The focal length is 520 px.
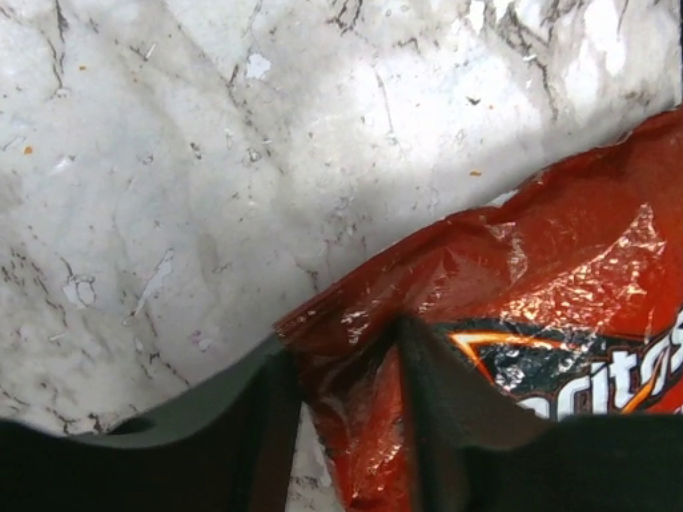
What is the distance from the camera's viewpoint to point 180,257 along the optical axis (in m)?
0.14

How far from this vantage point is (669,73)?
184 millimetres

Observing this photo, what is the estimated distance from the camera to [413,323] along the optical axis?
0.13 meters

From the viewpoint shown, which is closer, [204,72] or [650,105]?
[204,72]

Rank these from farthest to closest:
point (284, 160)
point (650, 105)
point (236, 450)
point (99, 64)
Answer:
point (650, 105) > point (284, 160) > point (99, 64) > point (236, 450)

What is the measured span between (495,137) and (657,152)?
2.18 inches

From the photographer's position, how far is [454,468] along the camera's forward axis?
64mm

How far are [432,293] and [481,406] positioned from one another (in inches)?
2.56

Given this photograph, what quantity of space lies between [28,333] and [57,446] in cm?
11.0

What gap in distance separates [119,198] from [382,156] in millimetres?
73

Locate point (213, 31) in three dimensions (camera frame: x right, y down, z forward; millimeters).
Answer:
(-31, -55, 131)

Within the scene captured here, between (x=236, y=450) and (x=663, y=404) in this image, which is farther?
(x=663, y=404)

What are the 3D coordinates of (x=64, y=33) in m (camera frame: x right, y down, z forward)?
(-0.062, -0.050, 0.121)

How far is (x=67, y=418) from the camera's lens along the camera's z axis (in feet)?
0.47

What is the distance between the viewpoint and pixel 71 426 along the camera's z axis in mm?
145

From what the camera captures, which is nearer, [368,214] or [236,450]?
[236,450]

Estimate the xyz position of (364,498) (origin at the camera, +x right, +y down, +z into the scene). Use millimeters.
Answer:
(7, 74, 158)

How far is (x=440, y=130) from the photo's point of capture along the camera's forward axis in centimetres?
15.9

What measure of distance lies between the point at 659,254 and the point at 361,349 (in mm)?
108

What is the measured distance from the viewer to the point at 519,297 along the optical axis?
6.07 inches

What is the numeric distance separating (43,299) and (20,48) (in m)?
0.06

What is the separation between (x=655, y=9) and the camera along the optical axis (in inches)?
6.87

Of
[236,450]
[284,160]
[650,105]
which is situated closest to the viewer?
[236,450]
